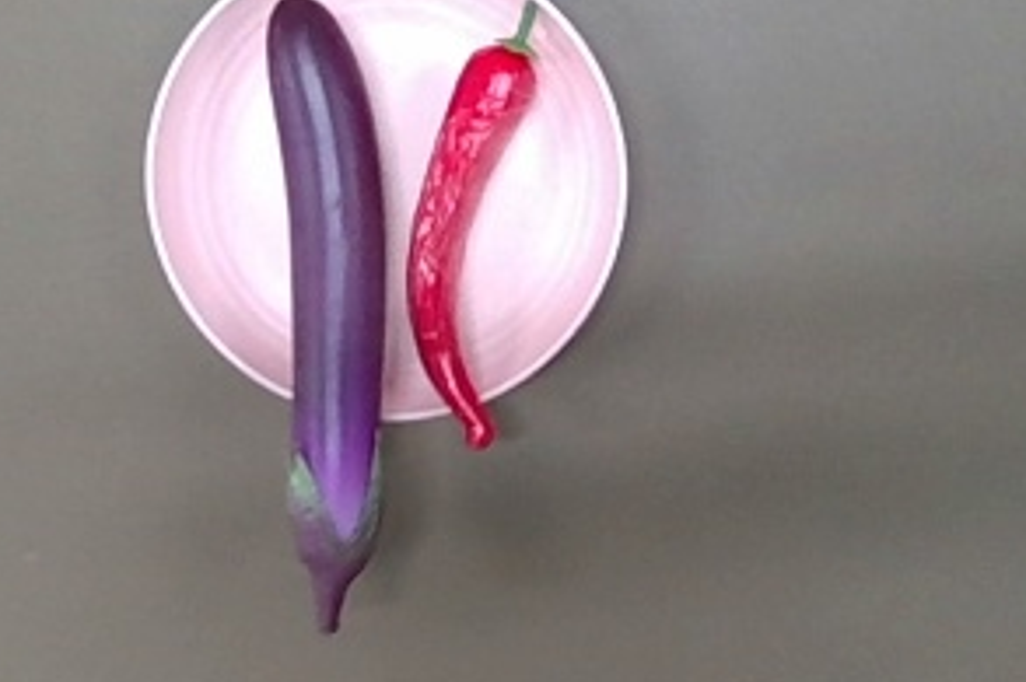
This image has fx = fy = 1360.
**In a horizontally flipped copy of this photo, which side of the red chili near [498, 78] would the eggplant be on: right or left?**
right

**If I pad the canvas so the eggplant ends up centred, which side needs no padding, right or left?**
right

